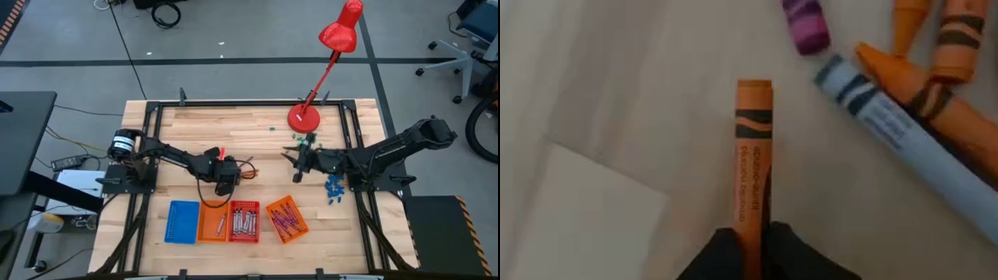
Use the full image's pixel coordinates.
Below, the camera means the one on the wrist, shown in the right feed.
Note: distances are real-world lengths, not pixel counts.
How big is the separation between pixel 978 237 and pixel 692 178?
0.072 meters

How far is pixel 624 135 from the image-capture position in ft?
0.423

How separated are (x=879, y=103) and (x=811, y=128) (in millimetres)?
18

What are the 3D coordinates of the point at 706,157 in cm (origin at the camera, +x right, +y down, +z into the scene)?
(-1.2, 0.5, 12.3)

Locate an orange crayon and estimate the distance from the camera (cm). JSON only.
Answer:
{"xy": [752, 170], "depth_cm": 9.9}

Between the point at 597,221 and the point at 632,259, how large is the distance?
15mm

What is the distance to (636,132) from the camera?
0.128 m

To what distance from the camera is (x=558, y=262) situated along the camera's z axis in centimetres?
13.2

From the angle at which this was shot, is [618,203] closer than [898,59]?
No

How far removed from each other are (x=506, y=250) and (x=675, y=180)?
2.43 inches

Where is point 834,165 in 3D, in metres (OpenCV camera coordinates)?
(0.021, 0.007, 0.116)

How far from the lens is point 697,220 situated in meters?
0.123

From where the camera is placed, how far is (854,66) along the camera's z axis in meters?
0.115

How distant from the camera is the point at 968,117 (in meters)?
0.103

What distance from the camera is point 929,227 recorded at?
11.0cm

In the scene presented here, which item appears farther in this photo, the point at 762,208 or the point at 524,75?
the point at 524,75

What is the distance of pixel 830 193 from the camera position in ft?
0.380
